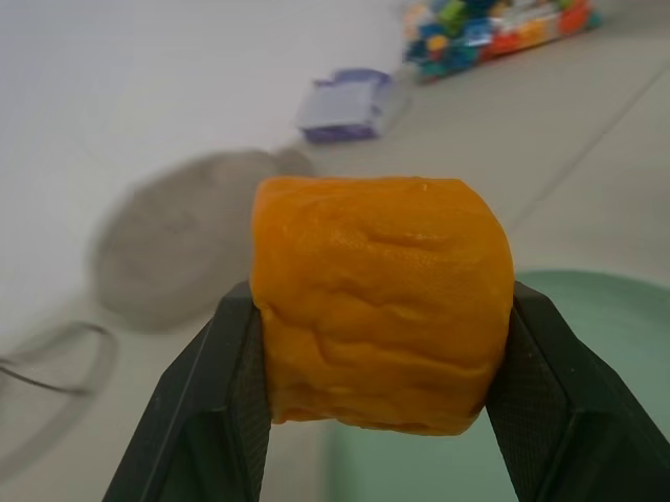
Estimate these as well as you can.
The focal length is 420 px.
Prompt: How far into the scene is the point at (110,326), counting from the camera (cm)? Just the number.
Response: 39.8

Prompt: Need the closer of the point at (273,172) and the point at (351,258) to the camera.
Response: point at (351,258)

Prompt: Where along the depth axis is the point at (495,265), counting from the camera (cm)? Just the number.
Response: 7.1

Prompt: How far from the camera would you say the point at (338,408) is (cm)? Just the number.
Response: 7.8

